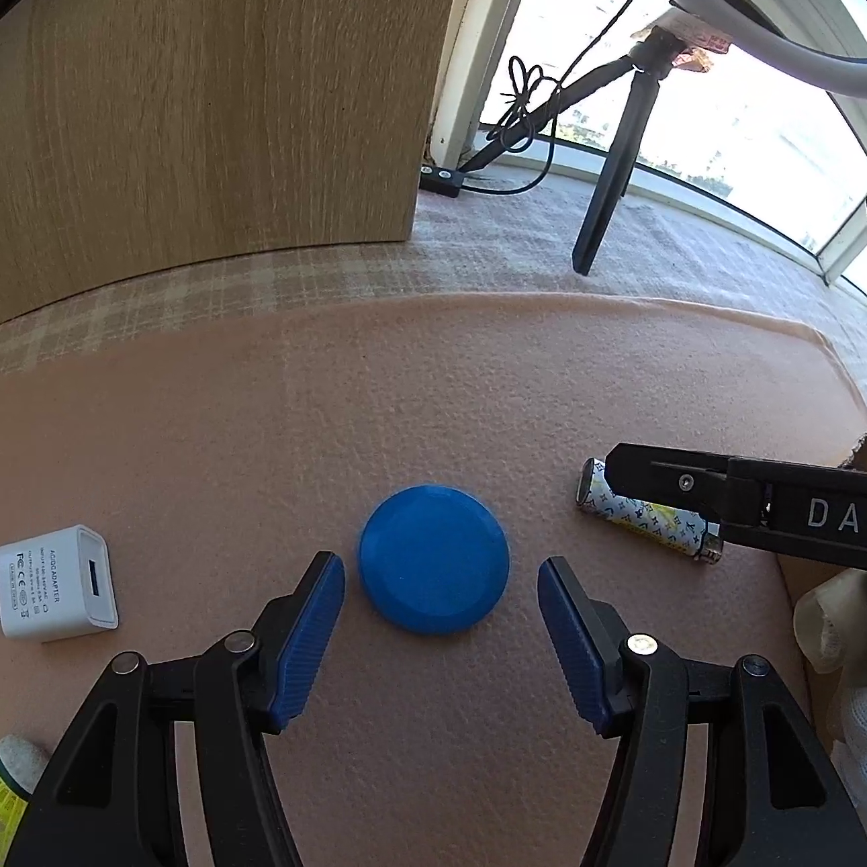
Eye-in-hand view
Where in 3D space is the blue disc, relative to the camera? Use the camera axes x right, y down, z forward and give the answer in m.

(-0.002, 0.034, 0.128)

